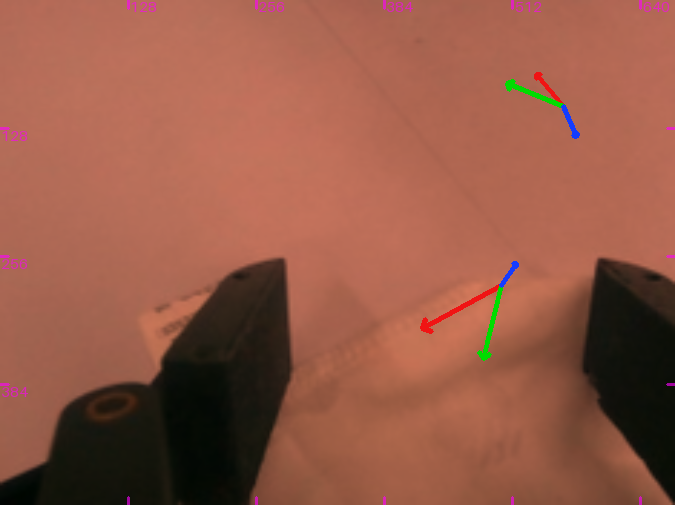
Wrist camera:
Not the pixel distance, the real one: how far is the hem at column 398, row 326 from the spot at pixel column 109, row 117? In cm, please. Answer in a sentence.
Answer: My estimate is 8.6 centimetres.
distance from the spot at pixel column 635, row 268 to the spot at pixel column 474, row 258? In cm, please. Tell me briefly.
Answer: Around 3.6 centimetres.
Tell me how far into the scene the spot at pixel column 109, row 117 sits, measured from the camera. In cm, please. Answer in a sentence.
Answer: The depth is 13.7 centimetres.
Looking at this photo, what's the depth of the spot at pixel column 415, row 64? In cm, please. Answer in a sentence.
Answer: Its depth is about 13.6 centimetres.
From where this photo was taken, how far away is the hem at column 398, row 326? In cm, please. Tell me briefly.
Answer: Roughly 11.2 centimetres from the viewpoint.
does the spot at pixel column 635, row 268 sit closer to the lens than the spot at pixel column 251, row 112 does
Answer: Yes
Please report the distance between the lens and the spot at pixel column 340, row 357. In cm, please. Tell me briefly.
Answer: Depth: 11.1 centimetres.
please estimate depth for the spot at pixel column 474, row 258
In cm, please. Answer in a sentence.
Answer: It's roughly 11.6 centimetres from the lens.
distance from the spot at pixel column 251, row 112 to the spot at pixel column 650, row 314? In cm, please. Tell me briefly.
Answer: Estimated: 9.8 centimetres.
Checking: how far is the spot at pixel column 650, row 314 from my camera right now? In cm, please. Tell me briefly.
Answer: 7.3 centimetres.
